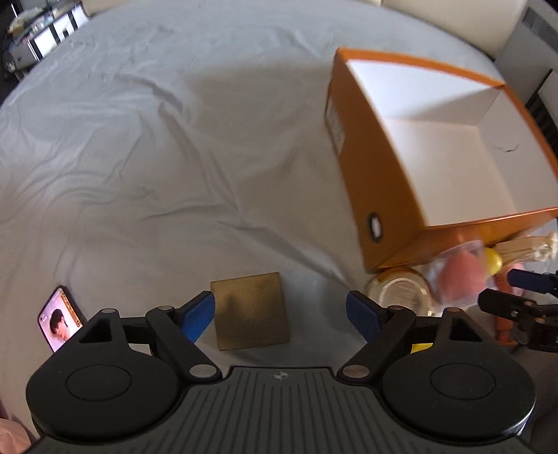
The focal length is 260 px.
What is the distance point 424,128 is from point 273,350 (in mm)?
340

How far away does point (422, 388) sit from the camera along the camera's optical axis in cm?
4.7

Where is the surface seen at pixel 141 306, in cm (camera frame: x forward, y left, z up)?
(22.4, 13.9, -7.6)

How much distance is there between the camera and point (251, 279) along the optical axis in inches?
9.09

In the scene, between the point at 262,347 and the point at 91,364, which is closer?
the point at 91,364

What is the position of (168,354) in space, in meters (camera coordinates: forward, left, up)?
(0.066, 0.033, -0.038)

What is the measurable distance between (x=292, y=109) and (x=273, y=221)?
6.47 inches

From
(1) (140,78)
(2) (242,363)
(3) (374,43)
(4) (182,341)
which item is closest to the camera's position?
(4) (182,341)

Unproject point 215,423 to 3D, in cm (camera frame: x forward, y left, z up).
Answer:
(4.1, 1.3, -4.0)

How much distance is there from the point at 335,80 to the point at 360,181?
0.358 ft

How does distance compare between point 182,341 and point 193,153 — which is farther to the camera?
point 193,153

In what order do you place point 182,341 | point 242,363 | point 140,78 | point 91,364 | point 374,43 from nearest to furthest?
point 91,364
point 182,341
point 242,363
point 140,78
point 374,43

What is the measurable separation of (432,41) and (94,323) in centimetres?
80.5

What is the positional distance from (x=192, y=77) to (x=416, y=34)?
57.3 cm

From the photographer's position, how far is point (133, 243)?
0.248 m

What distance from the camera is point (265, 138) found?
0.981 feet

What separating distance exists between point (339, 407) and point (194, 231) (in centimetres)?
23.4

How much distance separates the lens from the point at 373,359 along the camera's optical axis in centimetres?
6.3

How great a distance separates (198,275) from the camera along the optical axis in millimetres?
237

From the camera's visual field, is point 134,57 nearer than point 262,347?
No

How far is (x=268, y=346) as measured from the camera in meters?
0.214

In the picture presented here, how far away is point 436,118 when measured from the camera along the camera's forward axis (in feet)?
0.958

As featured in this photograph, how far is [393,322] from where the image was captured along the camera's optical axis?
8.4 centimetres
